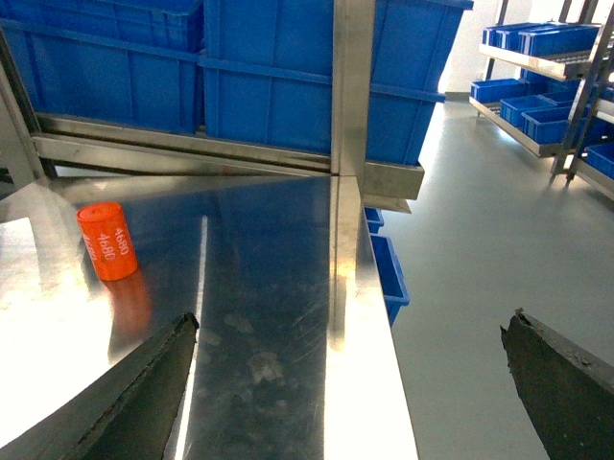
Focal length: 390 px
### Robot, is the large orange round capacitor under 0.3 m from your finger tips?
no

